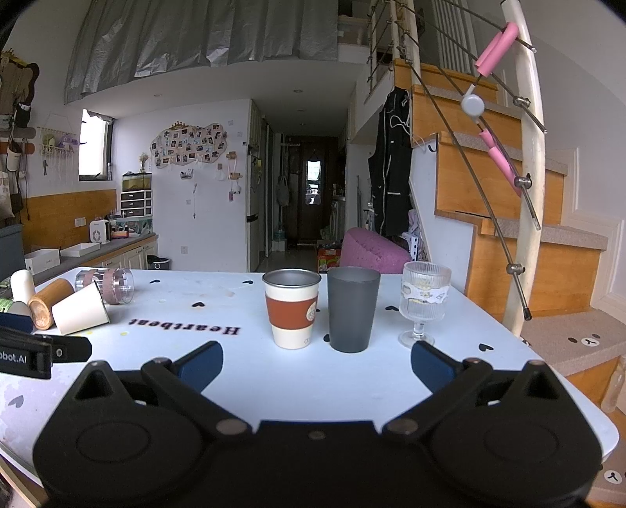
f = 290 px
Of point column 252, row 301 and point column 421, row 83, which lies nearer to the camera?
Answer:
point column 252, row 301
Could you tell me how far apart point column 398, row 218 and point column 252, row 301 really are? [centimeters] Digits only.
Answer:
77.7
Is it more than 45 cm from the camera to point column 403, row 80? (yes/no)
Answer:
yes
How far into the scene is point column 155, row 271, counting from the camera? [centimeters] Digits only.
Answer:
76.8
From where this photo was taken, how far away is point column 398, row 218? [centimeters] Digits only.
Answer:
114.9
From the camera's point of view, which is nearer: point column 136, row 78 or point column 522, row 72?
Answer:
point column 522, row 72
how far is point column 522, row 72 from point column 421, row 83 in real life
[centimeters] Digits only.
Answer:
54.1
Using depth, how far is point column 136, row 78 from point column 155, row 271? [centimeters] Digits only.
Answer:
203.5
